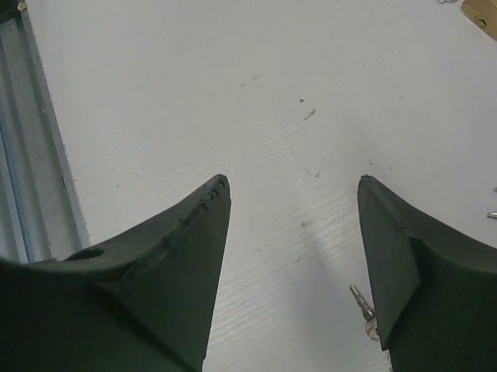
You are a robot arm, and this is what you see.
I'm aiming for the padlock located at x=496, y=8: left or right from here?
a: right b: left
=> a
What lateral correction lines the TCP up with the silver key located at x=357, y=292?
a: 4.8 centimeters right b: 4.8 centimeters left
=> a
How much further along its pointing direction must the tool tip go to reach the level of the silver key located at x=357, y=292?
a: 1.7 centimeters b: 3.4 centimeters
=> a
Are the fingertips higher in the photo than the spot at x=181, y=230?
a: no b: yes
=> b
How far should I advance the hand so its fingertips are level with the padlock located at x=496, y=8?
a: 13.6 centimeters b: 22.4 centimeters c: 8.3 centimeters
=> b
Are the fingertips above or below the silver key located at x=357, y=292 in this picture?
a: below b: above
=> b
